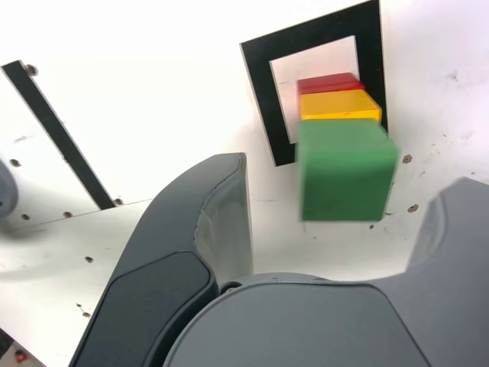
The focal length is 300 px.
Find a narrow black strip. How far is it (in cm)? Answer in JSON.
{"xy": [14, 70], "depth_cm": 24.0}
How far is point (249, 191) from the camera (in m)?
0.28
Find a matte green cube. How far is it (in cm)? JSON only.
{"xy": [347, 157], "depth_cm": 13.1}
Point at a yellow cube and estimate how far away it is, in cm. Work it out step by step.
Position in the image: (348, 105)
Opposite edges: (299, 103), (378, 106)
Apparent size = sqrt((378 - 299)**2 + (106 - 103)**2) = 79 px
True size ~ 4.4 cm
Depth = focal length * true size / apparent size = 300 * 4.4 / 79 = 16.7 cm
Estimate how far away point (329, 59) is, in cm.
21.9
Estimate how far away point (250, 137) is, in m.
0.26
